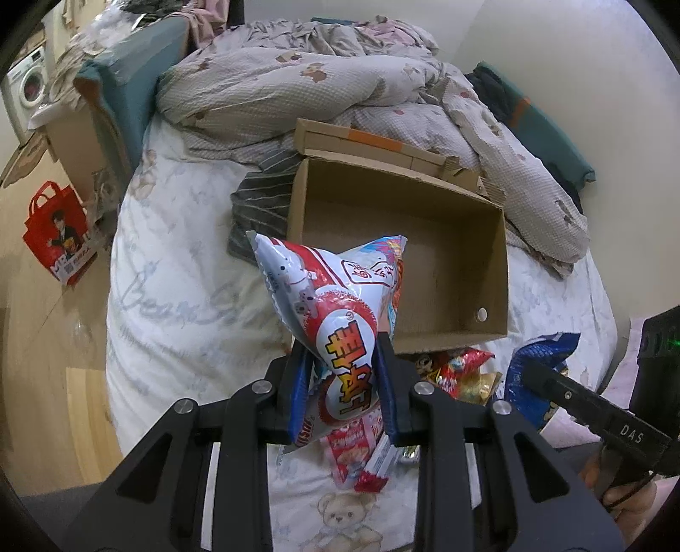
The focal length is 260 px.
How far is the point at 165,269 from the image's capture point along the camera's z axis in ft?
0.94

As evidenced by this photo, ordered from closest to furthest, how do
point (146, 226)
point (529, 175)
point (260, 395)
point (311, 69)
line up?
point (260, 395), point (146, 226), point (311, 69), point (529, 175)

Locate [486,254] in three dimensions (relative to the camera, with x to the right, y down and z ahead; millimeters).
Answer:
(211, -26, 339)

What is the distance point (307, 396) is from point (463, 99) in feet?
2.67

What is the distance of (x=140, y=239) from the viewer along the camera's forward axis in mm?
291

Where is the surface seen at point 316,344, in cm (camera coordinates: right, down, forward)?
(-0.9, 2.5, 8.8)

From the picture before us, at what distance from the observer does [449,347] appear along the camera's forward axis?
258 mm

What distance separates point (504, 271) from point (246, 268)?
13.51 inches

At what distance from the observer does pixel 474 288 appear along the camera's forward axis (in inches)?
14.17

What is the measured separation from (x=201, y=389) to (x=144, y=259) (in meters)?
0.19

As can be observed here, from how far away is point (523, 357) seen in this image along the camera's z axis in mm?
141

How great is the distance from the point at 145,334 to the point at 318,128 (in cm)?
37.9

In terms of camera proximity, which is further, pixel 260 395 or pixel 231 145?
pixel 231 145

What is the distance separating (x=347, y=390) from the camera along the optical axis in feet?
0.30

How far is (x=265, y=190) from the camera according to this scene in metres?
0.32

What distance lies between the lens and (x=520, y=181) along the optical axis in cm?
44.1

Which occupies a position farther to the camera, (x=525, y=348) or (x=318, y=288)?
(x=525, y=348)

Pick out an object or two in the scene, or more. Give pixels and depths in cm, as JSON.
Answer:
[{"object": "red-and-white snack bag", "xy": [332, 314], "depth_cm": 8.9}]
